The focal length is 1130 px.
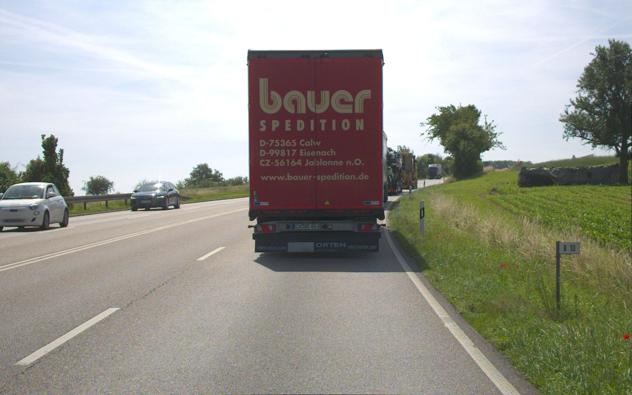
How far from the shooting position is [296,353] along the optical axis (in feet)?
32.5

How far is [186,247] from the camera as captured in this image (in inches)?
990

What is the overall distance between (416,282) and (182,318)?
5095mm

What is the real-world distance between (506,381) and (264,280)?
874 centimetres

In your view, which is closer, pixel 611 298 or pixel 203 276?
pixel 611 298

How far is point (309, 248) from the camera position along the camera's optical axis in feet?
68.7

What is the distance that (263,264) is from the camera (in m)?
20.1

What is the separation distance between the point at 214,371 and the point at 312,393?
1176 millimetres

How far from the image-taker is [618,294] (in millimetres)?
14874

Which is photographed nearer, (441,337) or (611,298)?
(441,337)

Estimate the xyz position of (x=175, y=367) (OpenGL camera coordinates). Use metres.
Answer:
(-1.12, -1.40, -9.12)

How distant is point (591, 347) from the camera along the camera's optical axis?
9.26 metres

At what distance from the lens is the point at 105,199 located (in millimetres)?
62329

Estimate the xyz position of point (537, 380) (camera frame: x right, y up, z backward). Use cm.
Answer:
(168, -139, -847)

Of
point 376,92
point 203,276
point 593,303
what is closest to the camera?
point 593,303

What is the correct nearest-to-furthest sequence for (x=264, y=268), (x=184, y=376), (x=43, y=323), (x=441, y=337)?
(x=184, y=376) → (x=441, y=337) → (x=43, y=323) → (x=264, y=268)

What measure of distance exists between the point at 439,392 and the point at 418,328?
3447 millimetres

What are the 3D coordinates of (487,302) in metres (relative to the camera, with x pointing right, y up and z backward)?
(2.12, -1.32, -13.74)

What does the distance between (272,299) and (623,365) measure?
6.64 meters

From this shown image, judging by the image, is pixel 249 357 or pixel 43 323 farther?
pixel 43 323

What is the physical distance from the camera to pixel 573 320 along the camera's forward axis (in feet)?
39.3

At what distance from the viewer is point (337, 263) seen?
2003 centimetres

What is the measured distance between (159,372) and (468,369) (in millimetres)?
2466
